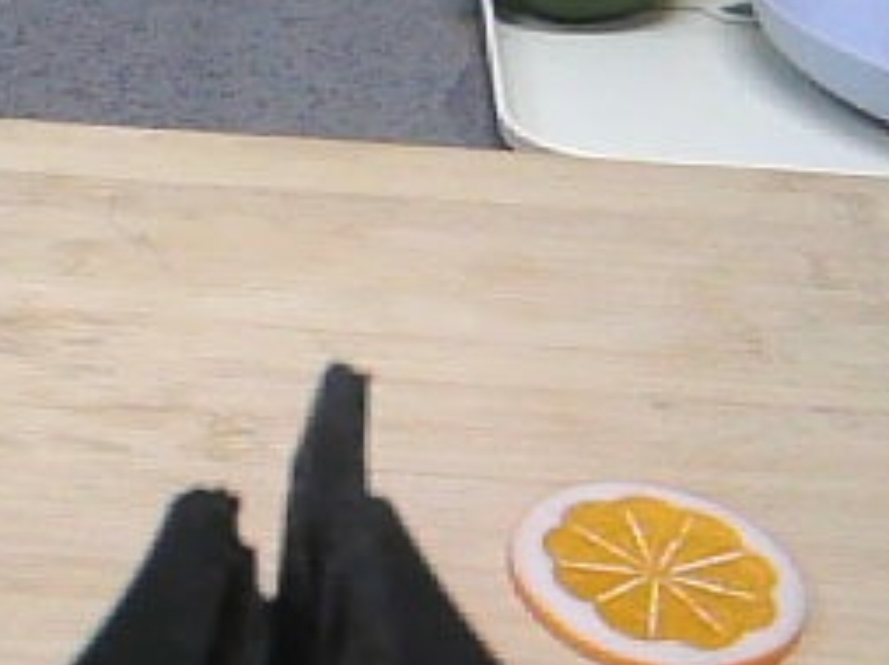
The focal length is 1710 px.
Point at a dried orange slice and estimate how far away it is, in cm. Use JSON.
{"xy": [666, 586], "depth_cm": 34.3}
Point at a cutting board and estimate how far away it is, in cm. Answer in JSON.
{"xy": [75, 323], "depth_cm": 42.4}
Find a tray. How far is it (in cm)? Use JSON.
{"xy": [684, 85], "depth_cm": 61.4}
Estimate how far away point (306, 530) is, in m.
0.121
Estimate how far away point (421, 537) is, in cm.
35.9
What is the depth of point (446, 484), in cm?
37.4
